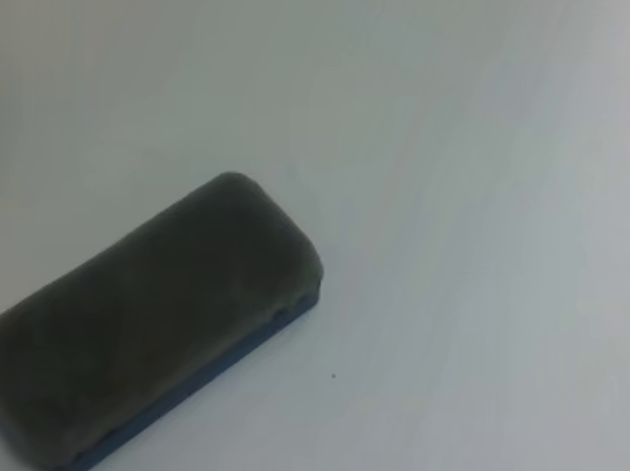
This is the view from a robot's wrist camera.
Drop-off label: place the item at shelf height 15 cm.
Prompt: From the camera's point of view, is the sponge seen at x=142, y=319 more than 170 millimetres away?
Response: yes

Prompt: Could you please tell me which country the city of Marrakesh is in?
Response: Morocco

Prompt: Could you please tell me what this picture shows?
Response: The picture shows a dark grey, padded block with a blue base, which looks like a board eraser, lying on a plain pale surface.

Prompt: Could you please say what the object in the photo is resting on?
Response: It is resting on a plain, pale surface.

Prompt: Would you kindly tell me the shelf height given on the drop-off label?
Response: The shelf height on the label is 15 cm.

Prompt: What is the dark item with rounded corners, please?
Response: It looks like a board eraser with a soft pad.

